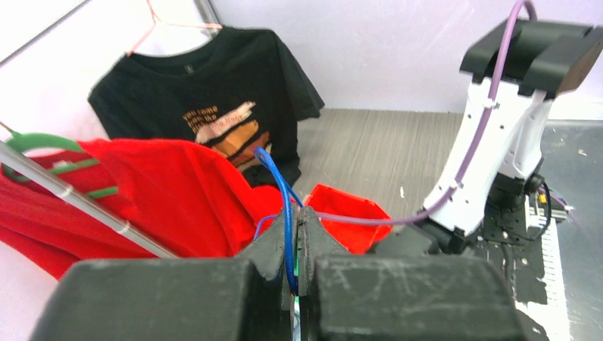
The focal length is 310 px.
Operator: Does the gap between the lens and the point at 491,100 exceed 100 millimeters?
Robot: yes
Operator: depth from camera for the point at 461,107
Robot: roughly 831 millimeters
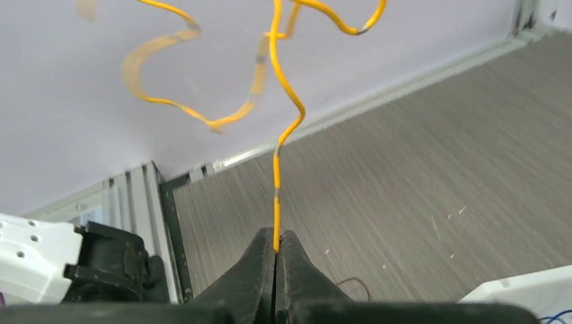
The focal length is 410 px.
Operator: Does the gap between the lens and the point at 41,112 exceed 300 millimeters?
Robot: yes
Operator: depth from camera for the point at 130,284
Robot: roughly 356 millimeters
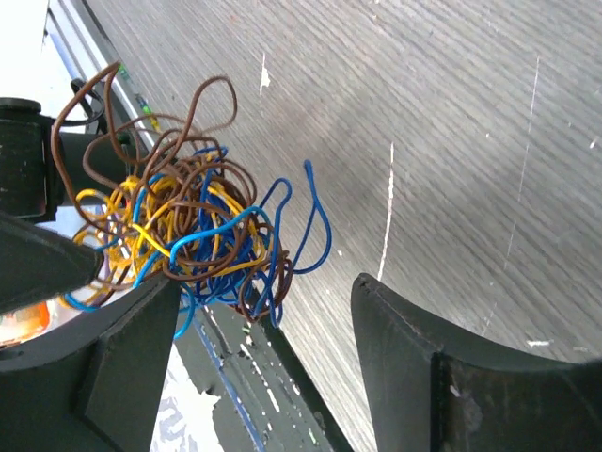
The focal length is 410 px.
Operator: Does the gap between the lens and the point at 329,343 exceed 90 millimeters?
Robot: yes
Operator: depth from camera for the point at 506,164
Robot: roughly 157 millimeters
